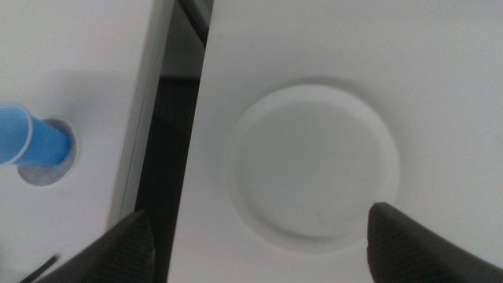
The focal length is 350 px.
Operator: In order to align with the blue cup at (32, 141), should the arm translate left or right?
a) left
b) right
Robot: a)
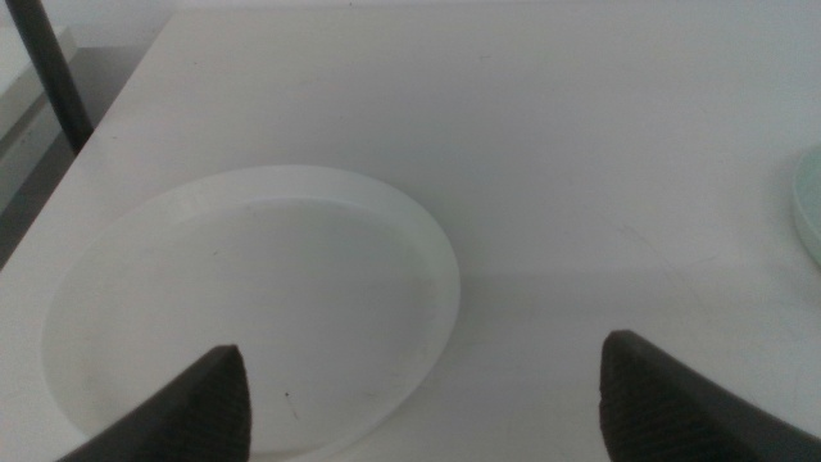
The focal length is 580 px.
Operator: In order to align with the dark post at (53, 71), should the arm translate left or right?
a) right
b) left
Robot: b)
